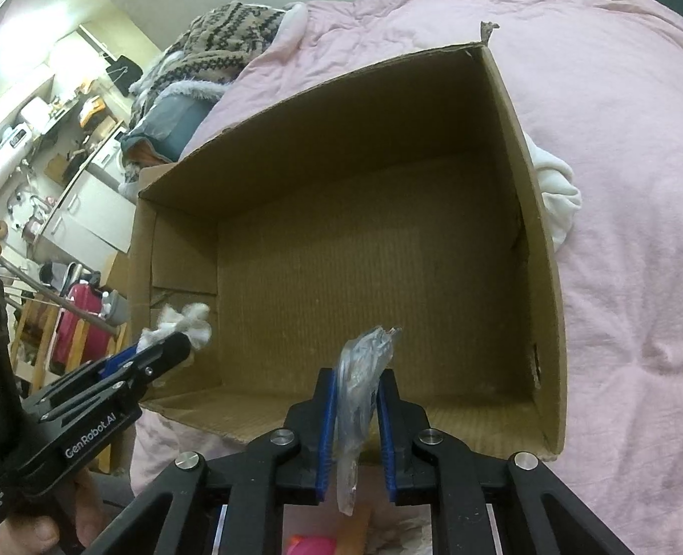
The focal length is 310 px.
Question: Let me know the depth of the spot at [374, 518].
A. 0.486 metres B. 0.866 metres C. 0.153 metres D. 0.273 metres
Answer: C.

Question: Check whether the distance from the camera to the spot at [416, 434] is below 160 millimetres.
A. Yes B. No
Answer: A.

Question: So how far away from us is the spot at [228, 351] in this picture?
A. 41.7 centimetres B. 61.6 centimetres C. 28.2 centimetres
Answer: C.

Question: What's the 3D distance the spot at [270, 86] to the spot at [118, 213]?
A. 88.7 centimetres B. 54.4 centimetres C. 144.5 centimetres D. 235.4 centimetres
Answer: D.

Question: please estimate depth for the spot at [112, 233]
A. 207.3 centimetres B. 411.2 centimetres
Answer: A.

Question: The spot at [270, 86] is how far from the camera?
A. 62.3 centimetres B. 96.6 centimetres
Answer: A.

